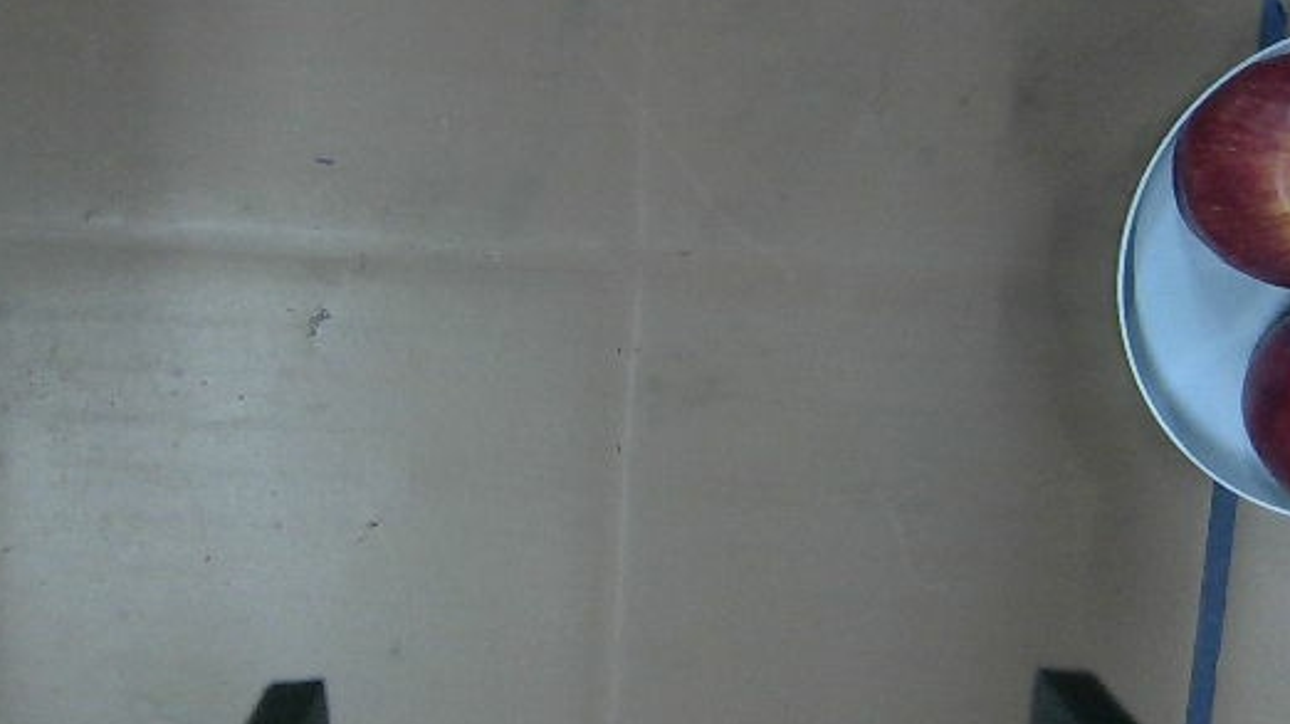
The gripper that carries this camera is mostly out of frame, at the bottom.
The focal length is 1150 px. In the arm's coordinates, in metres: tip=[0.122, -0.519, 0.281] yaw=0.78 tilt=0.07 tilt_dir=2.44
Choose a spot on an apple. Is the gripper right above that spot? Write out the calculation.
Apple: pixel (1271, 164)
Where the gripper would land: (632, 421)
Error right in the image ≈ 0.200 m
Error up in the image ≈ 0.088 m
Image right, in the arm's axes = (cos(yaw), sin(yaw)) = (cos(0.78), sin(0.78)) = (0.711, 0.703)
Image up, in the arm's axes = (-sin(yaw), cos(yaw)) = (-0.703, 0.711)
Move = error right × image right + error up × image up = 0.200 × (0.711, 0.703) + 0.088 × (-0.703, 0.711) = (0.080, 0.203) m
Target = tip + move = (0.122, -0.519) + (0.080, 0.203) = (0.202, -0.316) m
Length of the move = √(0.080² + 0.203²) = 0.218 m
Lined up (within 0.02 m)? 0.218 ≥ 0.02, so no
